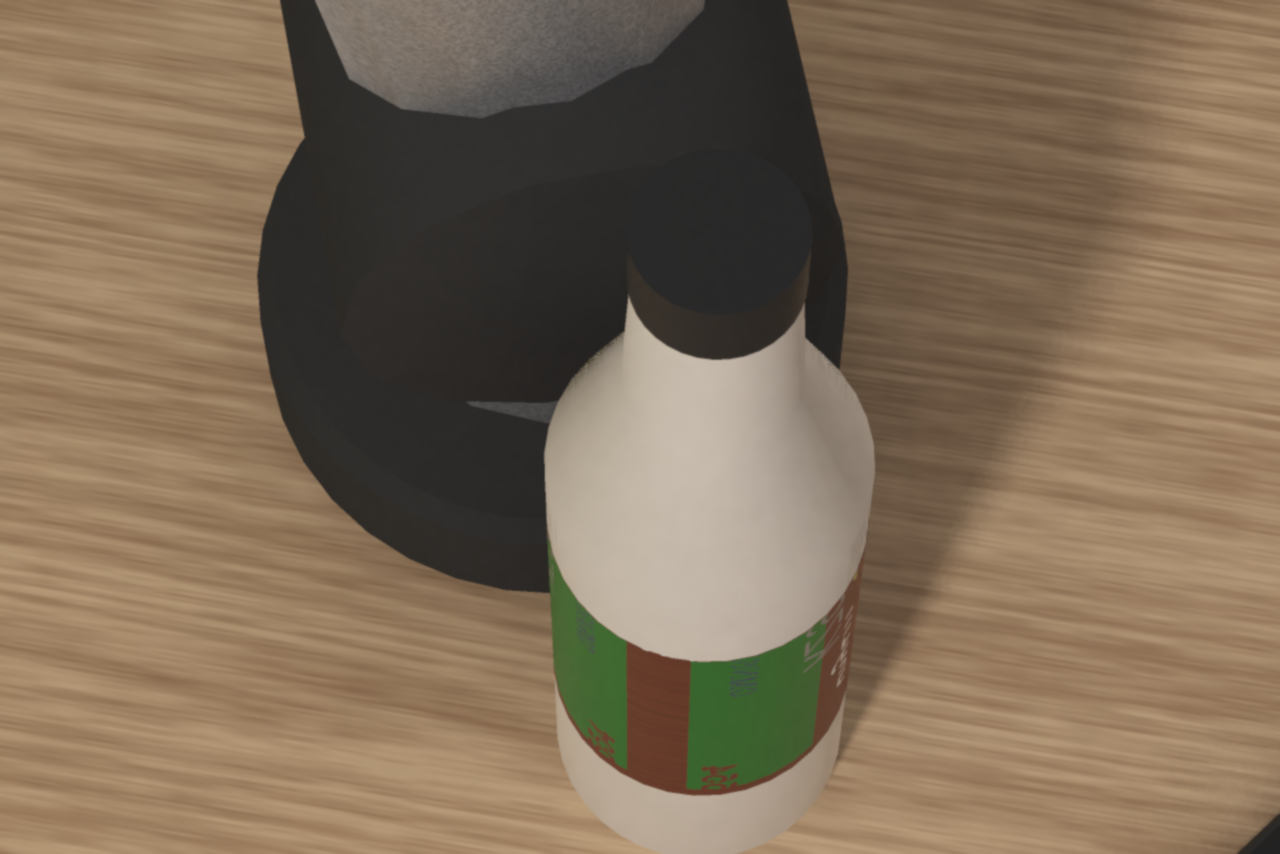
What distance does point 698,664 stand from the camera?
77.4cm

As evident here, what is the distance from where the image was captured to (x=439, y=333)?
0.80 meters

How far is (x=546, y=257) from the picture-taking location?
0.77 m

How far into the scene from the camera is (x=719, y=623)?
0.76 meters

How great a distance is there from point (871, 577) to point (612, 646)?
0.13 meters

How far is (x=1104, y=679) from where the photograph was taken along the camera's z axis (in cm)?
89.5

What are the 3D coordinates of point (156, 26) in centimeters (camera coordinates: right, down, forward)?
(-11.0, -9.1, 95.9)

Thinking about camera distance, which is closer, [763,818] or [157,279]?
[763,818]

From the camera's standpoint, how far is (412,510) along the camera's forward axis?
87.6cm

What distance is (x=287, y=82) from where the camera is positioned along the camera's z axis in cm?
95.3

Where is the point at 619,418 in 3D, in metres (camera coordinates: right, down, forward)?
(-0.004, -0.001, 0.730)

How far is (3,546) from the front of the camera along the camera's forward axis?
2.975 ft

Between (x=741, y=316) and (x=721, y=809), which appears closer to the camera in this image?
(x=741, y=316)

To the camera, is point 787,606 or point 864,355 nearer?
point 787,606

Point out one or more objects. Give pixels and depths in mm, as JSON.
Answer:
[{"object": "bottle", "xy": [707, 524], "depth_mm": 735}]

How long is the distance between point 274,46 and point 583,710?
0.20m

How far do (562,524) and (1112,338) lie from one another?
20.9cm

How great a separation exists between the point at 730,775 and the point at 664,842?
0.04 meters
